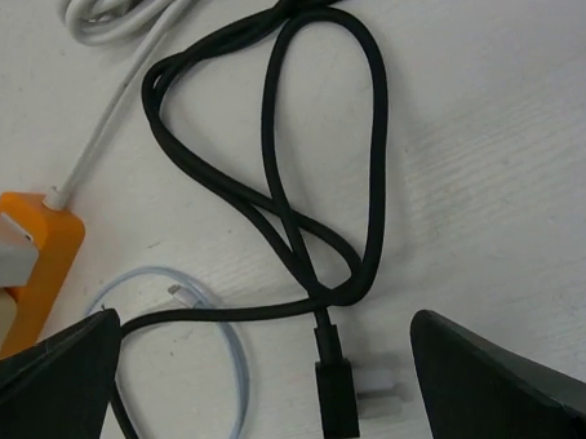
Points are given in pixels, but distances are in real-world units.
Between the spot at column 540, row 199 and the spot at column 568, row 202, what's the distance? 1.1 cm
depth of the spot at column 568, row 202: 22.5 cm
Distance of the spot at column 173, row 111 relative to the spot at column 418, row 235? 15.7 cm
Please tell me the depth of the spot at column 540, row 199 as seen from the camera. 22.9 cm
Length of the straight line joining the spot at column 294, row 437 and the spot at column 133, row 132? 20.2 cm
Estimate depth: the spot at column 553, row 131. 22.9 cm
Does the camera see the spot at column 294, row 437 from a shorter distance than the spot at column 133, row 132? yes
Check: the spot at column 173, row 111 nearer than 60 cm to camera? yes
